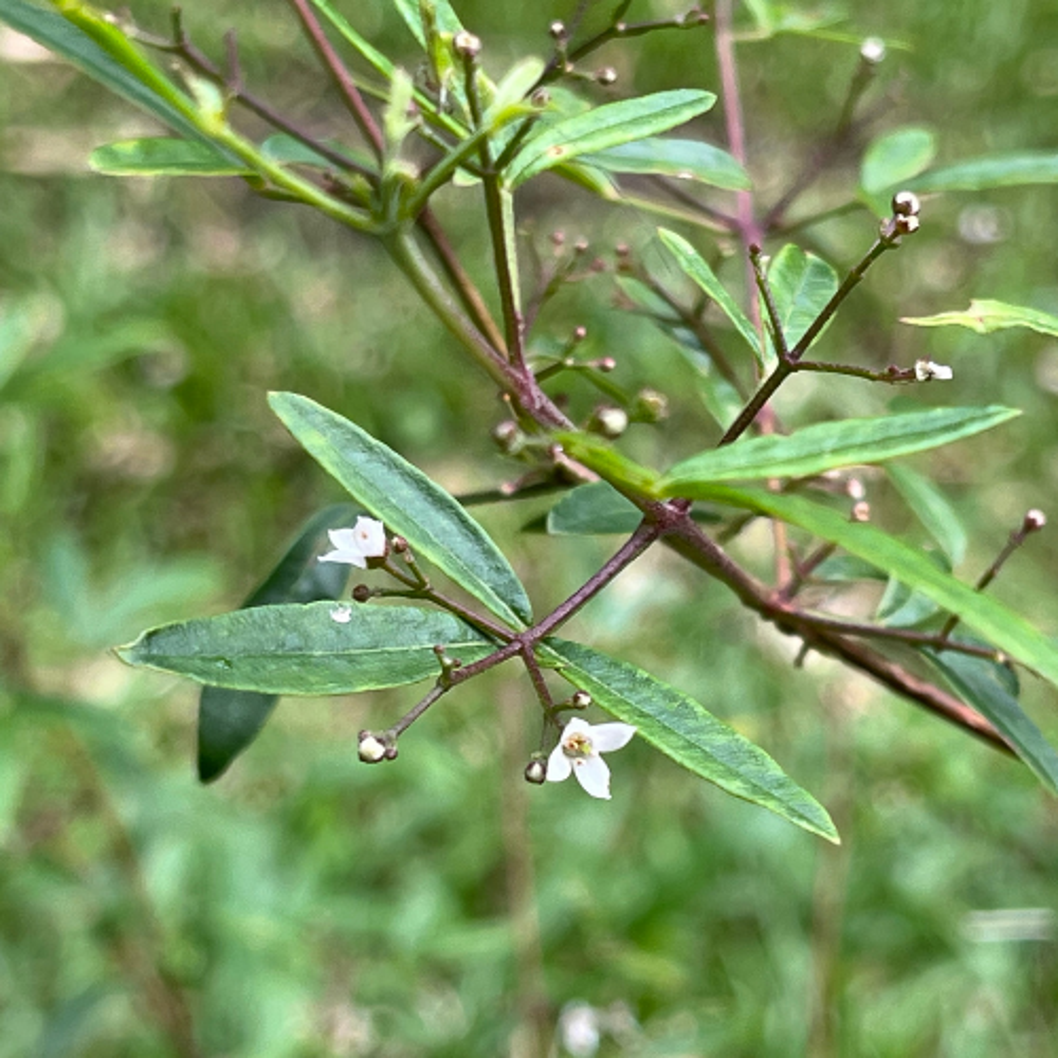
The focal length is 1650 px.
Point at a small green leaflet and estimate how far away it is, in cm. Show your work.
Location: (307, 646)
Edge pixels: (117, 654), (494, 646)
Apparent size = √((494 − 117)² + (654 − 646)²) = 377 px
True size ≈ 3.3 cm
Distance from the camera = focal length × true size / apparent size = 1650 × 3.3 / 377 = 14.4 cm
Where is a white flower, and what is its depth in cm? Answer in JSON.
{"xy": [587, 754], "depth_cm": 16.0}
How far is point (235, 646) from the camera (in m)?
0.14
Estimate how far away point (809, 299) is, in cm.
16.9
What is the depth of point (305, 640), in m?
0.15
